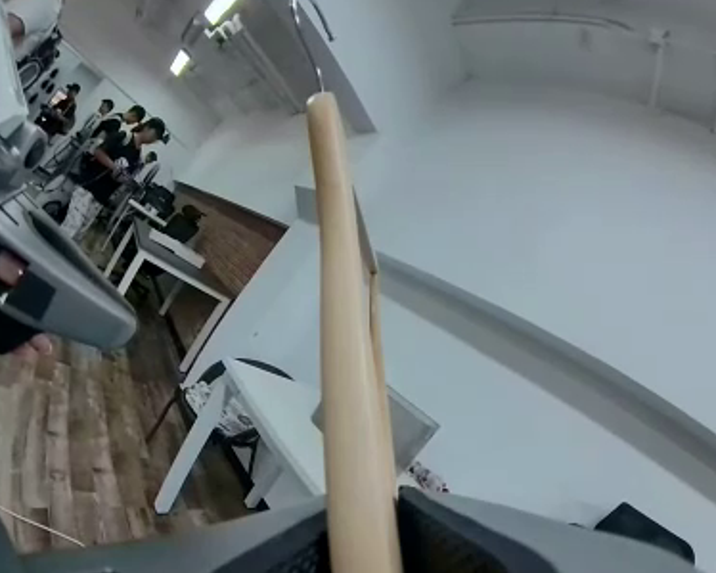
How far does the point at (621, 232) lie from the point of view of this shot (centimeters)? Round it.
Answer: 88 cm.
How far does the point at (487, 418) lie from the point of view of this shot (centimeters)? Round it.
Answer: 95 cm.
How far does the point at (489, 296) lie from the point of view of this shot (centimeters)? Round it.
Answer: 104 cm.
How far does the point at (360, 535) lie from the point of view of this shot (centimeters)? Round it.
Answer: 6 cm.
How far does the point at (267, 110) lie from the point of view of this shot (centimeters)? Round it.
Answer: 436 cm.
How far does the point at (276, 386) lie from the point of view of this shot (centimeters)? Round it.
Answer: 100 cm.
